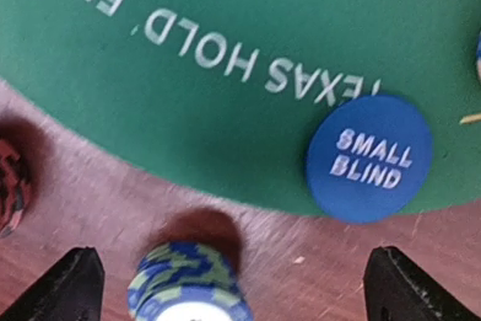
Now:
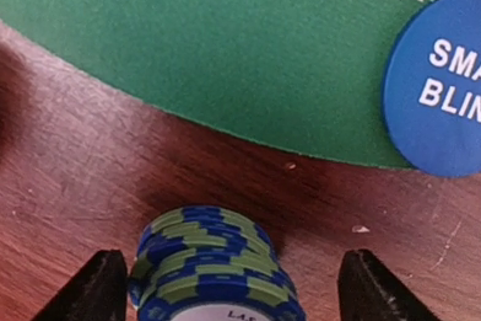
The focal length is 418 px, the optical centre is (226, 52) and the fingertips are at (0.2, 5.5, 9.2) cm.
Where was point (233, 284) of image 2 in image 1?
[203, 292]
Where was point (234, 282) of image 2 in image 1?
[204, 290]
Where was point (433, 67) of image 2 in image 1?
[340, 148]
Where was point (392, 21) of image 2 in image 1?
[310, 120]
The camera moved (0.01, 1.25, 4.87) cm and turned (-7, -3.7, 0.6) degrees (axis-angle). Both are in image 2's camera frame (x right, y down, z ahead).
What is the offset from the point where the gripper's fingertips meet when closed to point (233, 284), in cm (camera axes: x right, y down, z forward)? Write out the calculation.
Same point in image 1: (203, 292)
Lens distortion: too large to triangulate
Depth by eye ≈ 7.5 cm
Right of the camera ≈ 0.1 cm
Down from the camera ≈ 4.7 cm
From the fingertips = (right, down, depth) - fingertips = (0.1, 4.7, 7.5) - (0.2, 5.5, 9.2) = (-0.1, -0.8, -1.7) cm
Would closing now pinch that exact spot? maybe
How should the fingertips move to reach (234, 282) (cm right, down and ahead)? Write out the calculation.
Same point in image 1: (204, 290)
Lens distortion: too large to triangulate
Depth by eye ≈ 7.6 cm
Right of the camera ≈ 0.2 cm
Down from the camera ≈ 4.6 cm
From the fingertips = (right, down, depth) - fingertips = (0.2, 4.6, 7.6) - (0.2, 5.5, 9.2) = (0.0, -0.9, -1.6) cm
Would closing now pinch that exact spot? maybe
